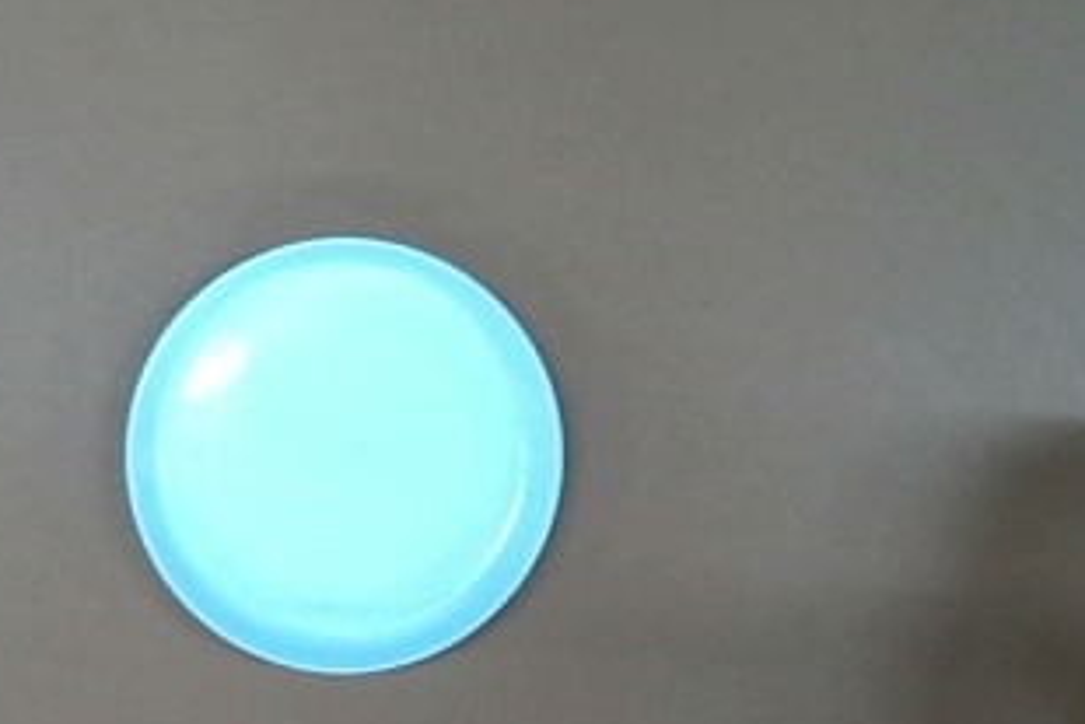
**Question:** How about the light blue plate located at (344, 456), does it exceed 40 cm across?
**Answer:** no

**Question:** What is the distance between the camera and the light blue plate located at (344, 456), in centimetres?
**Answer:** 59.4 cm

